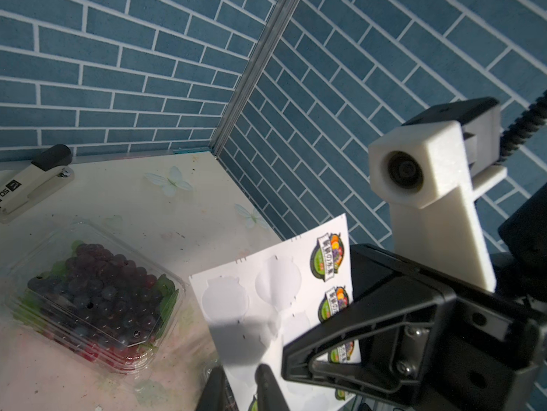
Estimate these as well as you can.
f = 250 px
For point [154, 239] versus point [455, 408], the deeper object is point [154, 239].
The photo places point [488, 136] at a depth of 0.129 metres.
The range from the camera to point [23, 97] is 0.361 metres.
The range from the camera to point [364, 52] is 0.592 metres.
